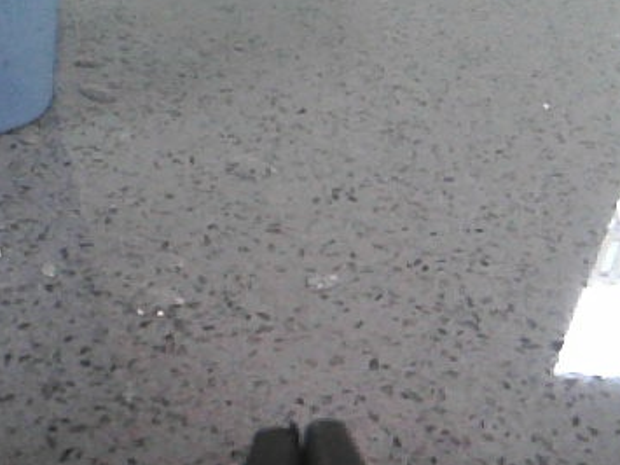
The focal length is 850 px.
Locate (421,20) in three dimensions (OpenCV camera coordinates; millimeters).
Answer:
(42, -80, 327)

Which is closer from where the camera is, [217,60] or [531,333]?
[531,333]

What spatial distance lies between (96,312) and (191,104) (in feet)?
0.312

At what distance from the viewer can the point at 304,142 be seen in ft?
0.807

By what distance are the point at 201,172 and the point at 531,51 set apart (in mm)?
146

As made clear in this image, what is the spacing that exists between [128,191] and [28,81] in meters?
0.044

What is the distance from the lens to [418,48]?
306mm

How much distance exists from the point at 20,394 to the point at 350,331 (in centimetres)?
6.8

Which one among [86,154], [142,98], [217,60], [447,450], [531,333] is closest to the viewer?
[447,450]

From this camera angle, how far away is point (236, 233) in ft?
0.685

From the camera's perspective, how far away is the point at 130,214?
21.1cm

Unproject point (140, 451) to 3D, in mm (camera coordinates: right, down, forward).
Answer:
(-31, 40, 154)

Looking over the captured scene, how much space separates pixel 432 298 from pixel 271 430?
9.3 cm

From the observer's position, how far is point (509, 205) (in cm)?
23.0

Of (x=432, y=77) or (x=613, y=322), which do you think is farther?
(x=432, y=77)

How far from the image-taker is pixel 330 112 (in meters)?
0.262

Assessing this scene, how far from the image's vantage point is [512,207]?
0.230 meters

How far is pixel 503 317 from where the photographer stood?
19.3 centimetres

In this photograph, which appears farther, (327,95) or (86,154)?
(327,95)

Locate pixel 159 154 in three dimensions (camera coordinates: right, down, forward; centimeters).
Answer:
(-4.1, -2.1, 23.4)

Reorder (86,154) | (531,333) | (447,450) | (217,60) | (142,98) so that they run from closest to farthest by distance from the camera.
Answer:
(447,450) < (531,333) < (86,154) < (142,98) < (217,60)

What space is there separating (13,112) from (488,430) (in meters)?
0.150

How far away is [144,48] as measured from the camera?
0.934 feet
